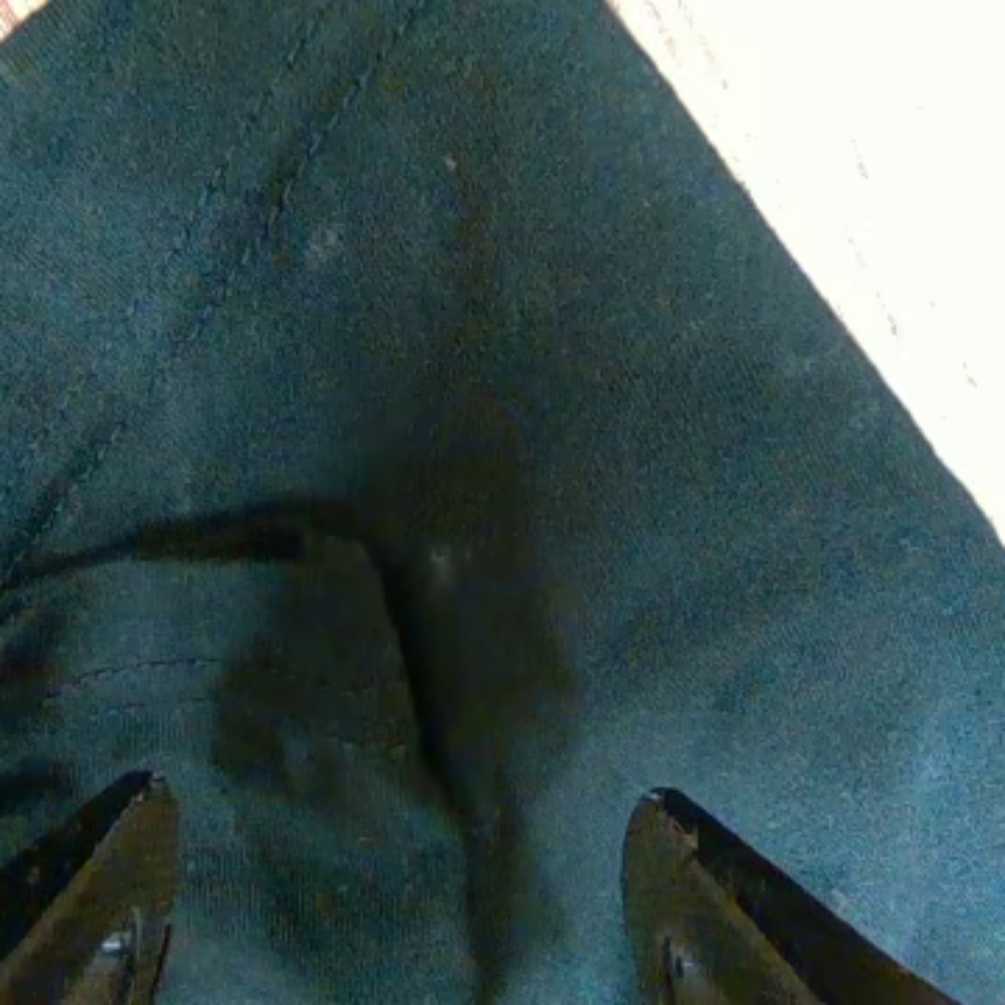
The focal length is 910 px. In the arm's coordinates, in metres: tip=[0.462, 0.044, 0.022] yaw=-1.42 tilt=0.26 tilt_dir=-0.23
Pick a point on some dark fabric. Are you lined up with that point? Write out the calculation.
Dark fabric: at (288, 445)
Going straight down, the gripper lands at: (382, 727)
Gap right in the image ≈ -0.012 m
Gap up in the image ≈ 0.036 m
Image right, in the arm's axes = (cos(yaw), sin(yaw)) = (cos(-1.42), sin(-1.42)) = (0.150, -0.989)
Image up, in the arm's axes = (-sin(yaw), cos(yaw)) = (0.989, 0.150)
Move = gap right × image right + gap up × image up = -0.012 × (0.150, -0.989) + 0.036 × (0.989, 0.150) = (0.034, 0.017) m
Goal = tip + move = (0.462, 0.044) + (0.034, 0.017) = (0.496, 0.061) m
Distance to move = √(0.034² + 0.017²) = 0.038 m
Lined up (within 0.02 m)? 0.038 ≥ 0.02, so no
